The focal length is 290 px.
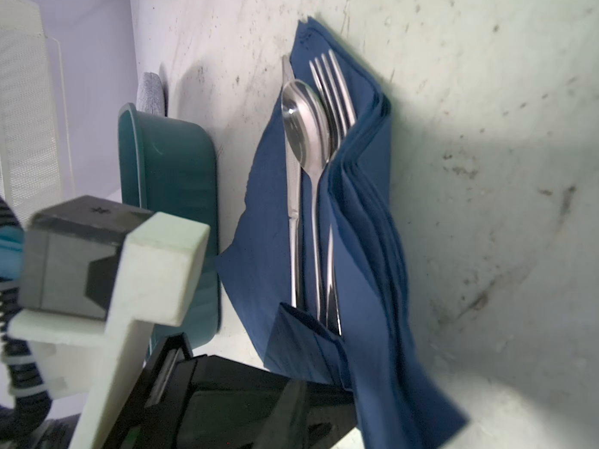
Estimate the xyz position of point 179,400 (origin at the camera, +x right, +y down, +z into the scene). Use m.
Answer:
(-0.049, 0.069, 0.129)

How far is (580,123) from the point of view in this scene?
0.067 m

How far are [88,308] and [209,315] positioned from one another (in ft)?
0.714

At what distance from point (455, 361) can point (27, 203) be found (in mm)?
624

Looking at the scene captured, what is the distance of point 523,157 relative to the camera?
0.258 ft

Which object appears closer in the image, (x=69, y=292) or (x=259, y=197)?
(x=69, y=292)

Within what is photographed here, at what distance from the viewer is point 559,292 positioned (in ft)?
0.240

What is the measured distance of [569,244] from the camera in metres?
0.070

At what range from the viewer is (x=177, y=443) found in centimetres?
11.4

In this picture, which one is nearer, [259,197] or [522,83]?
[522,83]

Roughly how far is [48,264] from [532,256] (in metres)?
0.141

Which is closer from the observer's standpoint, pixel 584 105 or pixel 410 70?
pixel 584 105

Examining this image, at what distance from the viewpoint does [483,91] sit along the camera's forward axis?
0.087 m

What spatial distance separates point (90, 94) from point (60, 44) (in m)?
0.087

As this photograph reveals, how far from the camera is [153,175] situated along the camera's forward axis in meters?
0.254

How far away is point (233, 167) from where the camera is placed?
26.6 centimetres

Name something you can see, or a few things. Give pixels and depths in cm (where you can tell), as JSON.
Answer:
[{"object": "utensils", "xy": [315, 178], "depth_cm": 15.9}, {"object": "teal tray", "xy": [168, 190], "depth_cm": 26.3}, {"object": "paper napkin", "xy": [360, 244]}]

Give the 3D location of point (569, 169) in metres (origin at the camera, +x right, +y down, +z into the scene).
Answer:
(0.074, -0.014, 0.070)
